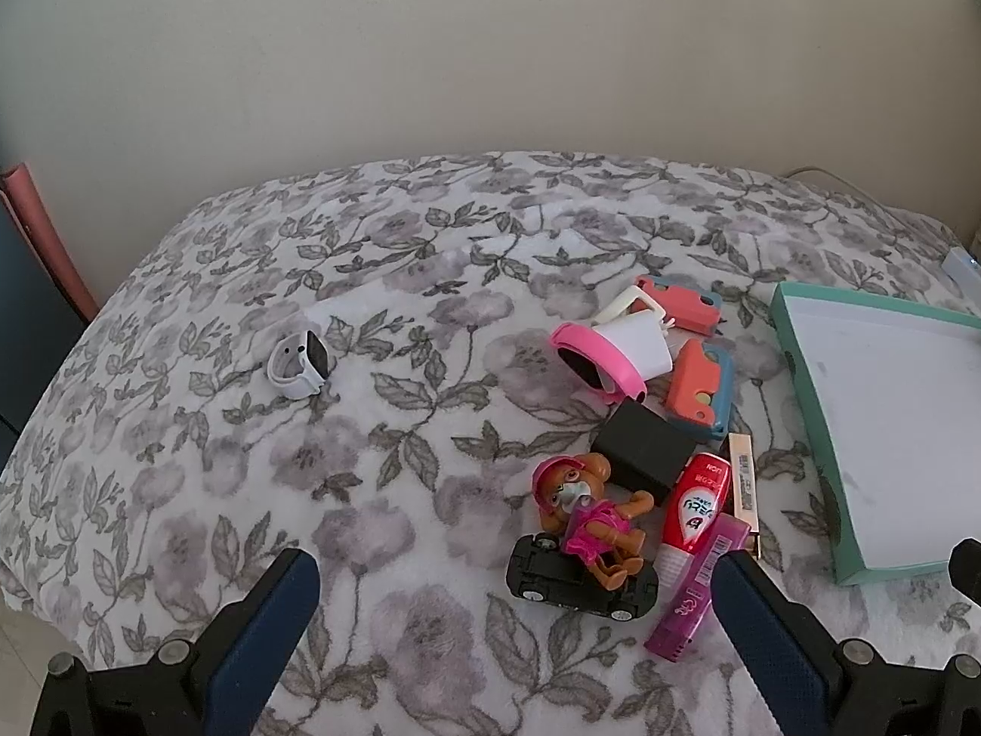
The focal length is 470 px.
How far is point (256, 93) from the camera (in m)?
0.517
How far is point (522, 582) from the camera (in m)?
0.212
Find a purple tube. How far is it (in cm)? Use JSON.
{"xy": [675, 629], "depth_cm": 20.2}
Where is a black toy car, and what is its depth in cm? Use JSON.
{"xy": [545, 574], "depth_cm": 21.1}
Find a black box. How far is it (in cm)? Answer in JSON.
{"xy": [646, 451], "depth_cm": 24.6}
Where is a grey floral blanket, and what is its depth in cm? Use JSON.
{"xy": [461, 731], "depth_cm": 19.3}
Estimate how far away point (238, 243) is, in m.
0.509
